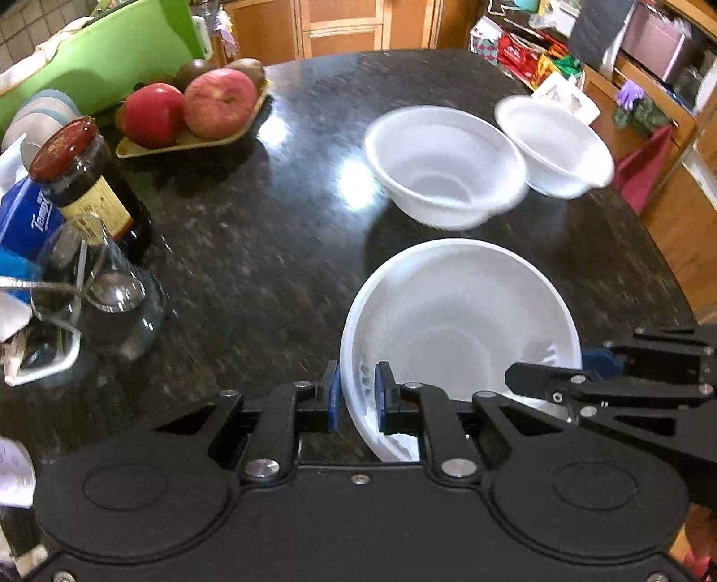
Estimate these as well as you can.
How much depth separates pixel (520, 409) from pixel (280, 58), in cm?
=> 174.0
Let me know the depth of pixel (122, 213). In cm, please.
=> 20.8
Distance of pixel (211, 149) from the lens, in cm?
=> 30.2
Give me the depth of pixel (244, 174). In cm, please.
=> 28.3
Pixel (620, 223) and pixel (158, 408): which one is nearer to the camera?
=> pixel (158, 408)
